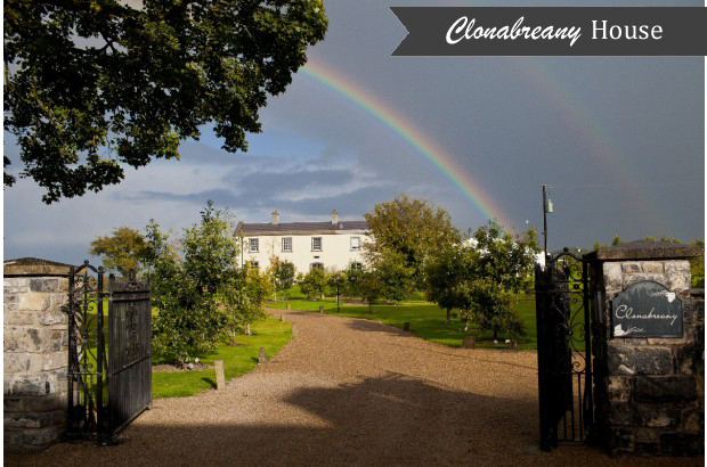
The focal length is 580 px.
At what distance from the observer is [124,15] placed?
13359 millimetres

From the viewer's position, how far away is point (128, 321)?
9.68 meters

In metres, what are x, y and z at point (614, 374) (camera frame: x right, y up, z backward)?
(3.30, -1.78, -7.35)

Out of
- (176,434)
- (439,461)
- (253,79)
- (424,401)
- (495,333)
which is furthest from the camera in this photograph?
(495,333)

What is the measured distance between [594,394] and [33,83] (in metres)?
14.5

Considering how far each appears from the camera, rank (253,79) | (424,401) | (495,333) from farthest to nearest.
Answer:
1. (495,333)
2. (253,79)
3. (424,401)

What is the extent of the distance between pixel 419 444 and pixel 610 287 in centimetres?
347

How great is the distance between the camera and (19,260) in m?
8.85

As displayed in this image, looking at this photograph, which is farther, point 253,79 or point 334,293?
point 334,293

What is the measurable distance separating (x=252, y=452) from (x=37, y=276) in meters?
4.02

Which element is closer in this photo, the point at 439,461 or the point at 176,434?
the point at 439,461

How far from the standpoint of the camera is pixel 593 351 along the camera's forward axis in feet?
26.6

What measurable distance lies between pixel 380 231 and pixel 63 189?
39.8 m

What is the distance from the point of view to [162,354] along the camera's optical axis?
1606cm

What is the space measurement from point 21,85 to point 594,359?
14935 millimetres

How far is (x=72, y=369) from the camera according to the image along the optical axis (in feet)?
28.8

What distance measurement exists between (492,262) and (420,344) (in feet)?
13.1

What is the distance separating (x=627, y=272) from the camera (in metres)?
7.34

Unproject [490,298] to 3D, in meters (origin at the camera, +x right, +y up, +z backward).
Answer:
(4.71, -2.25, -19.89)

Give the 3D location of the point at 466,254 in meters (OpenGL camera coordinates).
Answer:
(4.14, -0.77, -21.20)

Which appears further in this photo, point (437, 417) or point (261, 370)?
point (261, 370)

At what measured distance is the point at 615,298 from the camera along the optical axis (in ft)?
24.1

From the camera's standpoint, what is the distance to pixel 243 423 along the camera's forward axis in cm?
991
